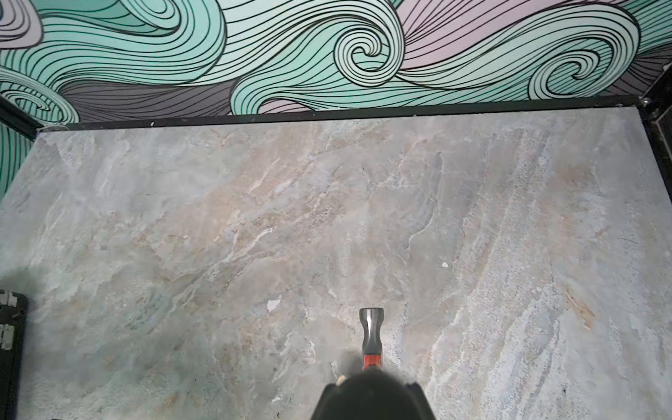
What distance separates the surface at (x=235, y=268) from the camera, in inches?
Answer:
I'd estimate 18.7 inches.
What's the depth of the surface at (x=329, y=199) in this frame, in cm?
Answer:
49.7 centimeters, roughly.
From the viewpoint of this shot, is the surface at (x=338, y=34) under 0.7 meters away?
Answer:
Yes.
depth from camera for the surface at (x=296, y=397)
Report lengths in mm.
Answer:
The surface at (x=296, y=397) sits about 379 millimeters away.
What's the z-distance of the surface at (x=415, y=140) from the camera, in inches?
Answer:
Its depth is about 20.2 inches.
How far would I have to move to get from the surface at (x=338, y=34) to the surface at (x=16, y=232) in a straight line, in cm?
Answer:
I'd say 63.2 centimeters.
